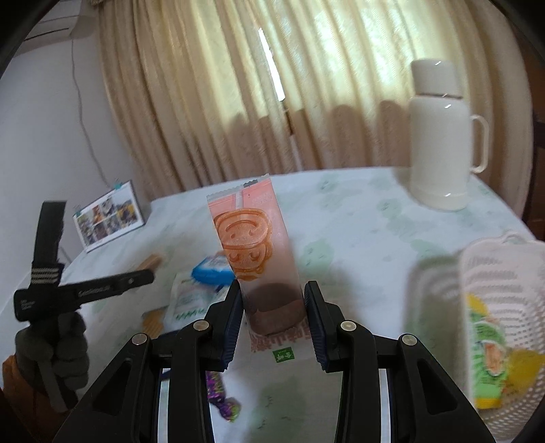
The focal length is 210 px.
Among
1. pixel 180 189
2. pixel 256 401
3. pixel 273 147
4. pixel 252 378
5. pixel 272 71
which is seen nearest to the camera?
pixel 256 401

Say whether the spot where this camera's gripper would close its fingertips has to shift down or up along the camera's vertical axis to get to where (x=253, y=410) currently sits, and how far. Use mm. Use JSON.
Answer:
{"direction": "down", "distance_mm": 106}

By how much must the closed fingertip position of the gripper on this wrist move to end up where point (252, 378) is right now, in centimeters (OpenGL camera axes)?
(-1.9, -9.0, -1.8)

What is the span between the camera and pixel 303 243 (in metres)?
0.290

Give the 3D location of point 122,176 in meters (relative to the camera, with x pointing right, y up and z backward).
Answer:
(-0.988, 0.354, -1.087)

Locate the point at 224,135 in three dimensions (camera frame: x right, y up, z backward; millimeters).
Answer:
(-224, 439, -881)

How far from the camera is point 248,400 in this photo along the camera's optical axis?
12.9 cm

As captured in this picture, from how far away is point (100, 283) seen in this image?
0.435 feet

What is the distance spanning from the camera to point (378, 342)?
6.8cm

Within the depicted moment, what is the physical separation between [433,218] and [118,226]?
77.4 centimetres

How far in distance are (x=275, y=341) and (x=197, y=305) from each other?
0.450 feet

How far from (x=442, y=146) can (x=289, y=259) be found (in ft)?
0.997

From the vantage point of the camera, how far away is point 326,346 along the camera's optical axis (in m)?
0.068

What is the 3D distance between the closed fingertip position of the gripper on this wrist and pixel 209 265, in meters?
0.143

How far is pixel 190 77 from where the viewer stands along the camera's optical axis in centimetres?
72.5

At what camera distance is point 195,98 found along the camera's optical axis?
78.6cm

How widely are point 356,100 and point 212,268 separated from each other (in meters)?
0.809

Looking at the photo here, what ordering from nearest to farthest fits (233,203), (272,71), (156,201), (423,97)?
(233,203)
(423,97)
(156,201)
(272,71)

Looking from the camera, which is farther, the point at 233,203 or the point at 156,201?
the point at 156,201

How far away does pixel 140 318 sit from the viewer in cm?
23.2

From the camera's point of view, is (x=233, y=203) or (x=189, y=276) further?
(x=189, y=276)

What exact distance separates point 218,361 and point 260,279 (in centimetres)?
4.6

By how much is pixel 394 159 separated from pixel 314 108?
0.421 metres

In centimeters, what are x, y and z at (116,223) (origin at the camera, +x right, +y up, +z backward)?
(-48.6, 2.4, -51.9)

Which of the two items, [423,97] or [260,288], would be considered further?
[423,97]

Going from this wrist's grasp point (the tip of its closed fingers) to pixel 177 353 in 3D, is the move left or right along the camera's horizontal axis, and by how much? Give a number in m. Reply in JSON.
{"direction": "left", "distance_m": 0.034}

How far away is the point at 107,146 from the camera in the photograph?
3.054 ft
